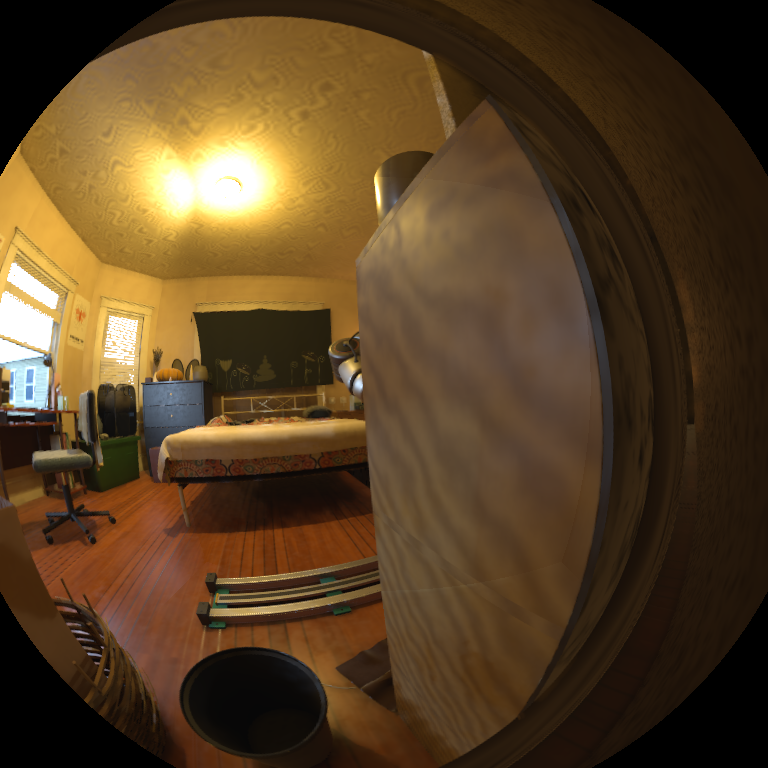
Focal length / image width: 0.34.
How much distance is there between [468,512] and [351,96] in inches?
82.79

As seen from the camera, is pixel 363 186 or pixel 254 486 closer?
pixel 363 186

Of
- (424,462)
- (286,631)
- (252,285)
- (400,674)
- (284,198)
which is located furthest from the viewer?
(252,285)

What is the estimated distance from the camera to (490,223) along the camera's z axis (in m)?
0.11

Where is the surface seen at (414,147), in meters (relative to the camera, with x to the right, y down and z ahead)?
(0.238, -1.845, 1.457)

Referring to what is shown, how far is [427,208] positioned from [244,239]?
3139mm

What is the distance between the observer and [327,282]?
12.119ft

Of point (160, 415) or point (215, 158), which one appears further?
point (160, 415)

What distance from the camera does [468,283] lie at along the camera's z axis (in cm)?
13.1

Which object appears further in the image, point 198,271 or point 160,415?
point 198,271

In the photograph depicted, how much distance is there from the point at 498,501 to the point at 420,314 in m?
0.13

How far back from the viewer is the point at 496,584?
0.11 metres

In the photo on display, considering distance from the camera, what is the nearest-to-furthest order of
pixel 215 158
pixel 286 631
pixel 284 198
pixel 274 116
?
pixel 286 631 < pixel 274 116 < pixel 215 158 < pixel 284 198

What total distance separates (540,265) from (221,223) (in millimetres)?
3050

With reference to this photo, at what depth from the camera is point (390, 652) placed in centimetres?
25.4

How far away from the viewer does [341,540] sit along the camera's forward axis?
3.911ft

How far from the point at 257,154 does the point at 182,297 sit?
2421mm

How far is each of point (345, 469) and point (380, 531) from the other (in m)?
1.42

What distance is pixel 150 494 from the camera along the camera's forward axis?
1.53m

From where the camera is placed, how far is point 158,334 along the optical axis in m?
2.61

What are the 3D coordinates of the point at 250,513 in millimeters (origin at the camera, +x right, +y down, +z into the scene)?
(-917, 890, 1496)

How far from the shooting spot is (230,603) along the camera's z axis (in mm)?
583

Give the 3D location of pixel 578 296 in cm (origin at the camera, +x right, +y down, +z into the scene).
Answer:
(7.2, -3.2, 7.5)
